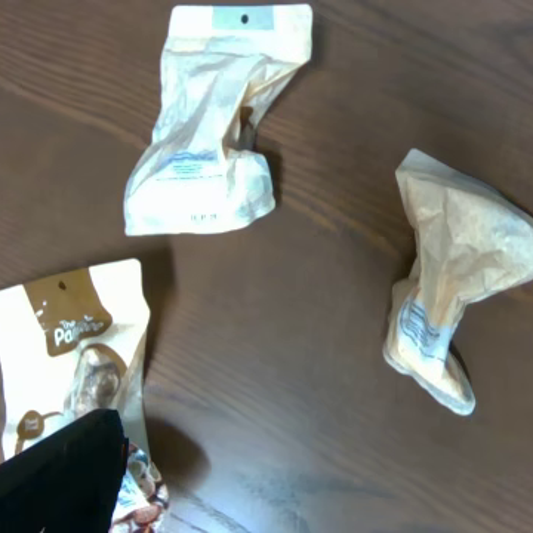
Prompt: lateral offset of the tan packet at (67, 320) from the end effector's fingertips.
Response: left: 19.9 cm

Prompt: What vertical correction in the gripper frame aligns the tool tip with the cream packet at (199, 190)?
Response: down: 4.2 cm

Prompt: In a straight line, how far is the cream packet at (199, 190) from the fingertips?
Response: 31.9 cm

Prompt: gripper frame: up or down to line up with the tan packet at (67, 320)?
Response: down

